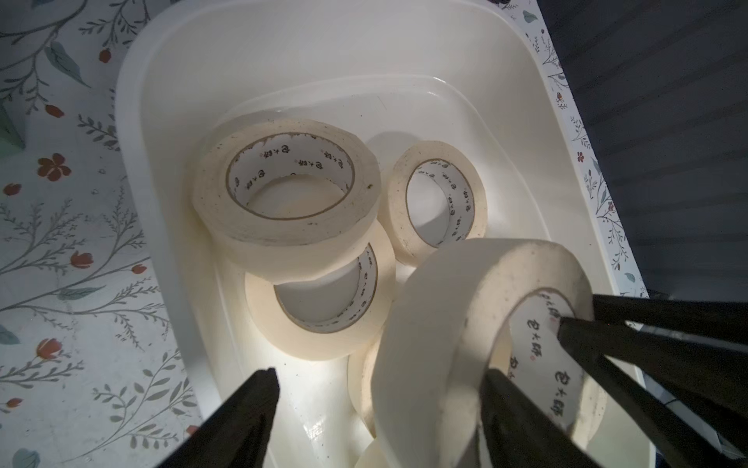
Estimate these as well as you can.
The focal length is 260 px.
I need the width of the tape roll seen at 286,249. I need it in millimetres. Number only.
115
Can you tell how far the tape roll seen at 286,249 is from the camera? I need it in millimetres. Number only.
150
